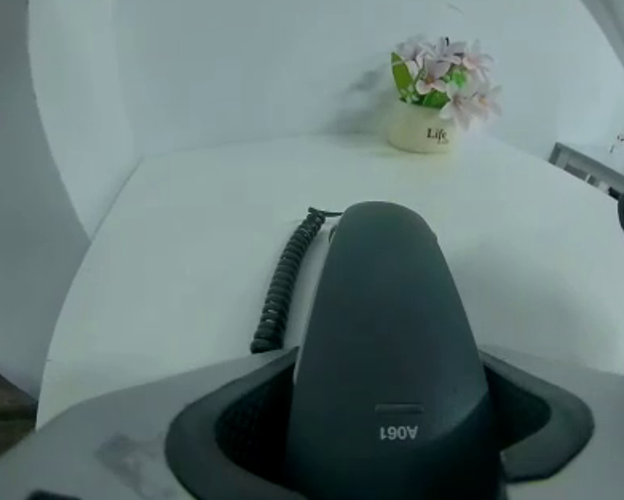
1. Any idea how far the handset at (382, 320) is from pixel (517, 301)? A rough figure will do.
Approximately 14 cm.
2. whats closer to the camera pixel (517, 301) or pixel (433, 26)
Pixel (517, 301).
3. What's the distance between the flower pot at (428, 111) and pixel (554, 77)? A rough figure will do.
Approximately 70 cm.
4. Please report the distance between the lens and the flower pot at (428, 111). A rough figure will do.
Approximately 30 cm.
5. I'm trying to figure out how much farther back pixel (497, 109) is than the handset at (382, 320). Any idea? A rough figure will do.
Approximately 16 cm.
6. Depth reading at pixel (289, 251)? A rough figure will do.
Approximately 17 cm.
